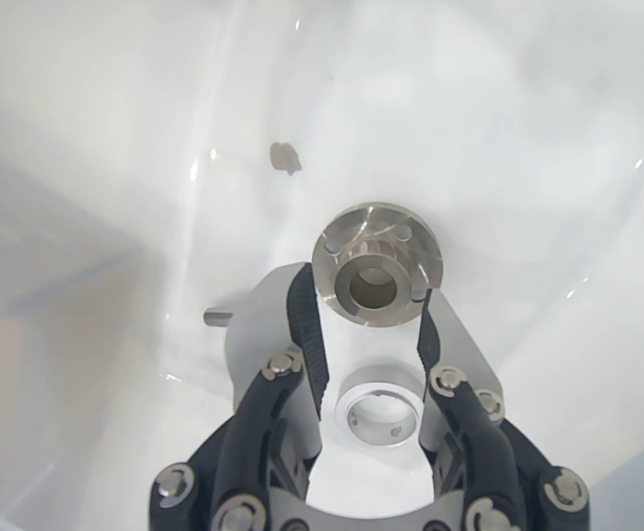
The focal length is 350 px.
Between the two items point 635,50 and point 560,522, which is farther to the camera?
point 635,50

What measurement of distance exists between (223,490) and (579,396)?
7.02 inches

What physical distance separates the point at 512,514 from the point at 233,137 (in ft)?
0.498

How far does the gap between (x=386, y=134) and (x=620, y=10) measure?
3.43 inches

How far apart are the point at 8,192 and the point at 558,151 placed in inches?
9.26

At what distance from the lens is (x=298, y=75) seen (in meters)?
0.134

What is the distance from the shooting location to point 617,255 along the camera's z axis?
0.431ft

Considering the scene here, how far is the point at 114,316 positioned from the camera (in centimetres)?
17.3

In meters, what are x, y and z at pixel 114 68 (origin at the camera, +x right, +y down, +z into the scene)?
(-0.080, -0.076, 0.140)

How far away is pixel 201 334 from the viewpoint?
0.189m

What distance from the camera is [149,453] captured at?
8.91 inches

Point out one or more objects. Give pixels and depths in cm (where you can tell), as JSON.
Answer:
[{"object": "flanged metal hub", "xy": [373, 263], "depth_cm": 13.4}, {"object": "silver metal ring", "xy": [376, 412]}]

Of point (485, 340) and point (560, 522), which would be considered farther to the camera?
point (485, 340)

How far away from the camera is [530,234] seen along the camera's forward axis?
137 millimetres

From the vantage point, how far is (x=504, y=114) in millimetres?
125

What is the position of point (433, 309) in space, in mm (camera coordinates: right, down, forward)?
(39, 15, 118)

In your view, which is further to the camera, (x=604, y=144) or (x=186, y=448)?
(x=186, y=448)

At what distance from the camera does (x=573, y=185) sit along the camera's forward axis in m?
0.127
